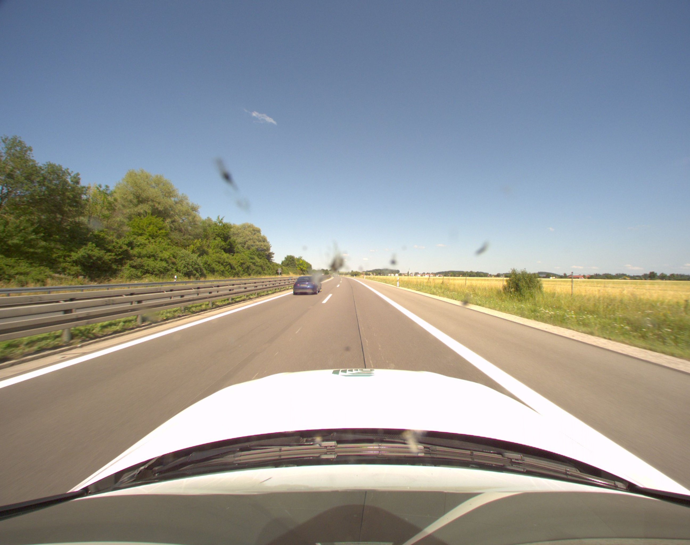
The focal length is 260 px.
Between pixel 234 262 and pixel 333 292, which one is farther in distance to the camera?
pixel 234 262

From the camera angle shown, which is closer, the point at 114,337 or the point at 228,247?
the point at 114,337

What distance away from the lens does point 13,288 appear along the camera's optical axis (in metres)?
10.8

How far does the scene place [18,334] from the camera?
471 centimetres

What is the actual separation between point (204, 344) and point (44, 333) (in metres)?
3.02

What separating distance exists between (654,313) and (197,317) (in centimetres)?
1467

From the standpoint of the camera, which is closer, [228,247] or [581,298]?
[581,298]

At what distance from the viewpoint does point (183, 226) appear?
45.8m

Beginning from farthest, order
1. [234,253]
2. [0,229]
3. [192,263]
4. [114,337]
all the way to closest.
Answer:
1. [234,253]
2. [192,263]
3. [0,229]
4. [114,337]

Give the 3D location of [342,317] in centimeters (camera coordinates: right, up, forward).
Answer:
(-25, -162, 911)

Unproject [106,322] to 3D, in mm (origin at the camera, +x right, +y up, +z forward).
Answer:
(-6698, -1403, 7107)

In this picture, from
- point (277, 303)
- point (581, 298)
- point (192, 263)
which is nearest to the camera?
point (581, 298)

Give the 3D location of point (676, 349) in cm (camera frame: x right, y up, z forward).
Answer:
(635, -151, 502)

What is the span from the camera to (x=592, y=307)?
9154 mm

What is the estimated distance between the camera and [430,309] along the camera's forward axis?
10.6m

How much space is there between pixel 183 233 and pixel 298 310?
4532 centimetres

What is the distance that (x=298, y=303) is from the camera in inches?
542

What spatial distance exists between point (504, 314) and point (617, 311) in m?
3.13

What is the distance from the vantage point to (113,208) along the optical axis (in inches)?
1159

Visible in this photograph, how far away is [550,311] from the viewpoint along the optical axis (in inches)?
388

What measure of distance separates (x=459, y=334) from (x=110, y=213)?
128 ft

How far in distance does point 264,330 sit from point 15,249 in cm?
2632

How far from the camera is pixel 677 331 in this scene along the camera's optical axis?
6.55 m
